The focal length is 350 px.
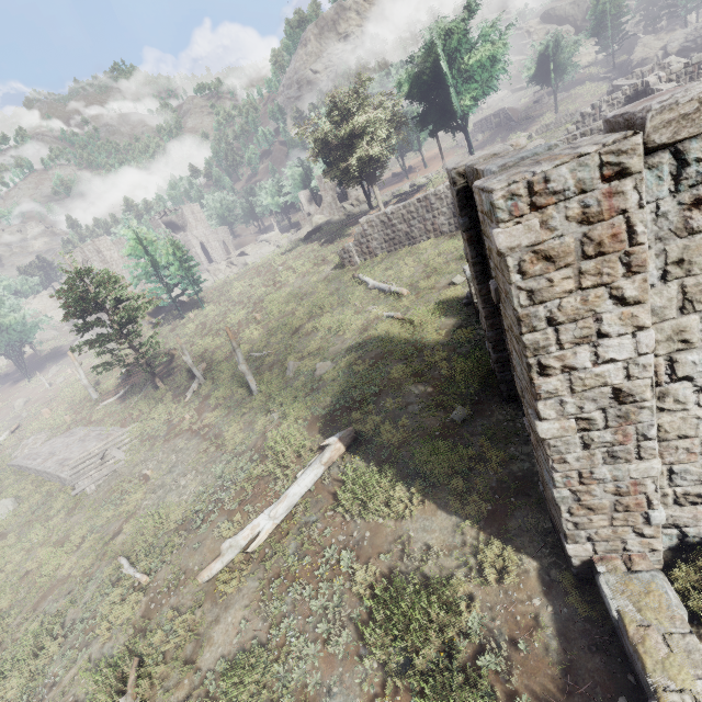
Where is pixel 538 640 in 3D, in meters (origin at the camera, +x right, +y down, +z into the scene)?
(3.07, 4.75, 5.77)

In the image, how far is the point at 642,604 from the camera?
4.91m

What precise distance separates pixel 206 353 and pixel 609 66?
2899 inches

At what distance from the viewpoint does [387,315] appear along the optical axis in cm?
1759

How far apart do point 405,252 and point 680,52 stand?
1883 inches

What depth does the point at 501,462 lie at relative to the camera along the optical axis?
849 cm

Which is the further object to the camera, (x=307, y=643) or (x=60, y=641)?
(x=60, y=641)

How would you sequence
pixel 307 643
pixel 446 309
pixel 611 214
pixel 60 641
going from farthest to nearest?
pixel 446 309, pixel 60 641, pixel 307 643, pixel 611 214

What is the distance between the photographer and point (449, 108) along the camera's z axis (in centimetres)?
2919

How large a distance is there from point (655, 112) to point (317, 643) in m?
9.54

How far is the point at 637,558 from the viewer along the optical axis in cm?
548

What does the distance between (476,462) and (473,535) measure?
1.76 metres

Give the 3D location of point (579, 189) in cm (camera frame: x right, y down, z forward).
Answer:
(218, -154, 335)

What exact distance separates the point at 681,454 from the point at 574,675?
12.0 feet

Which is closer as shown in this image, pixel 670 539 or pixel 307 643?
pixel 670 539

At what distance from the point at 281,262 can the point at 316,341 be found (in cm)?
2048

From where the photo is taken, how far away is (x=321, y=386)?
14.3 meters

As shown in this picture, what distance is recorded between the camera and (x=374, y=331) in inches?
650

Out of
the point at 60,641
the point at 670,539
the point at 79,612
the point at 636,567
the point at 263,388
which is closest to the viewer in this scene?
the point at 636,567

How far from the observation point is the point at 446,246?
21141 mm

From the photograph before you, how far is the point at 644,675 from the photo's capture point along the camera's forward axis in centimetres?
438

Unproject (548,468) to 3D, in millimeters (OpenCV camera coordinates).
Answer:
(2904, 1730, 5148)

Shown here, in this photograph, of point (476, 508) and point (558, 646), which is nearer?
point (558, 646)
